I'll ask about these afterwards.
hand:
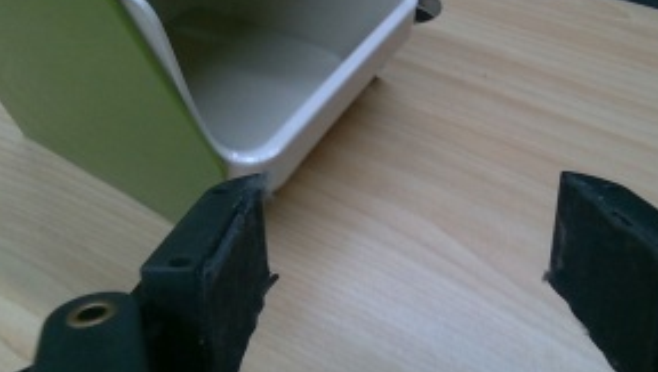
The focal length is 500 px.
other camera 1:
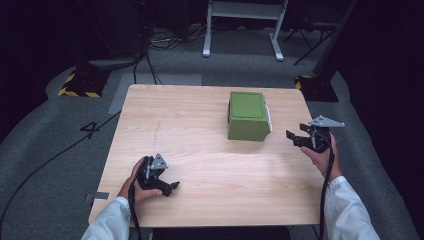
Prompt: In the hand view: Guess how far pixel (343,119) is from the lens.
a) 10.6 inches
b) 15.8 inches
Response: a

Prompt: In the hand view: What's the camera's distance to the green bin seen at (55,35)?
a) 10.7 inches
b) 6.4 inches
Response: b

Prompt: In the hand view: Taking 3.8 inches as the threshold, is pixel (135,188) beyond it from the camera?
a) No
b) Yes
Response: b

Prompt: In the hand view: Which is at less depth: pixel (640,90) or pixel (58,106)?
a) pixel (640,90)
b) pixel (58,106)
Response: b

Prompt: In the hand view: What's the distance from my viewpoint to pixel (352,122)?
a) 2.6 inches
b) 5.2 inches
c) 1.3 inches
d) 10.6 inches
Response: d

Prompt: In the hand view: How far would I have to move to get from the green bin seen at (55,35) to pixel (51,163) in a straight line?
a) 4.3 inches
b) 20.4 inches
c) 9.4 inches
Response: a

